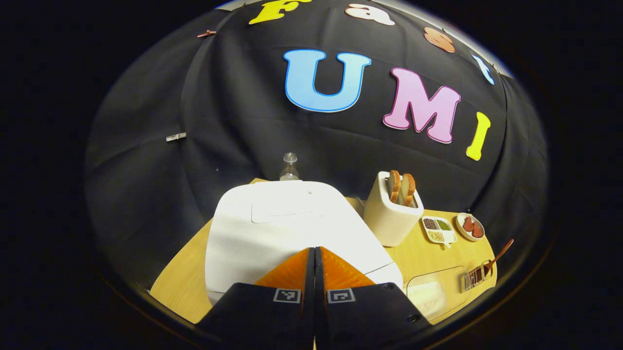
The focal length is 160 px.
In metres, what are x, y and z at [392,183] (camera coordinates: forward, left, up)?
(0.369, -0.207, -0.015)

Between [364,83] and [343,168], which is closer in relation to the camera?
[364,83]

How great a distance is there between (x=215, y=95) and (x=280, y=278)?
706 mm

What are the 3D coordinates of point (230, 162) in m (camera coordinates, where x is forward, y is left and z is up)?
(0.600, 0.351, 0.079)

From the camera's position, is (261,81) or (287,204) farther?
(261,81)

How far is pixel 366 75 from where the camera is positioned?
1.334 feet

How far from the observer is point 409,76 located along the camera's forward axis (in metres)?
0.37

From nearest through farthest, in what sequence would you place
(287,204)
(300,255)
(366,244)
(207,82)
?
(300,255) → (366,244) → (287,204) → (207,82)

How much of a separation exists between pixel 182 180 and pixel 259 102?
548 millimetres

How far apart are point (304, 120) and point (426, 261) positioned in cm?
66.6

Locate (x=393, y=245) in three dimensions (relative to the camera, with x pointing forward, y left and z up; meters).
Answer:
(0.357, -0.225, -0.211)

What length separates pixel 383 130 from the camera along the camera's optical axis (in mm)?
498

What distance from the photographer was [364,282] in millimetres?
82

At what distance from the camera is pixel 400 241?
1.144 ft

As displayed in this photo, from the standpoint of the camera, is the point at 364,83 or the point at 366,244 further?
the point at 364,83

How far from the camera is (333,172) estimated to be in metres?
0.60

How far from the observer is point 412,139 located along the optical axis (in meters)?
0.49

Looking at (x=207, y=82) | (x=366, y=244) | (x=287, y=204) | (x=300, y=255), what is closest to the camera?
(x=300, y=255)

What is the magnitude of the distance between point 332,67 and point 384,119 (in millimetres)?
283

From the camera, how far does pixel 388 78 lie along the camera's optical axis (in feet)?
1.30

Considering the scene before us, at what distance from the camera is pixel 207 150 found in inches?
22.26

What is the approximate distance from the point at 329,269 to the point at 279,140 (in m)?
0.53

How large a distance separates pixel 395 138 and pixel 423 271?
0.52 m
